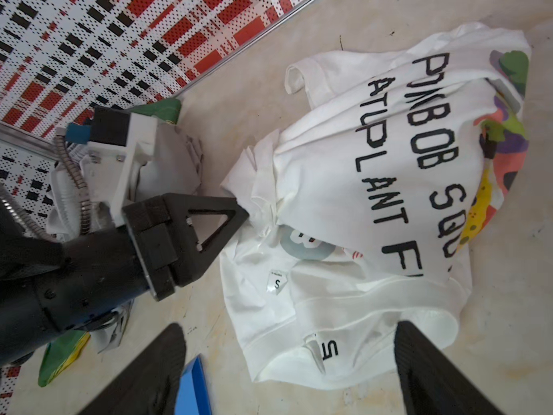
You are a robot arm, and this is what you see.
Query: Estimate the cloth at column 369, row 191's real width, not how big it looks in the image. Answer in cm. No need to be exact. Spell it out.
Result: nineteen centimetres
Query: wondering how long the cloth at column 369, row 191 is
Answer in cm. No need to be exact. Spell it out.
Result: twenty-nine centimetres
Query: Seen from the camera, which is farther off, the grey garment at column 171, row 173 or the cloth at column 369, row 191?
Result: the grey garment
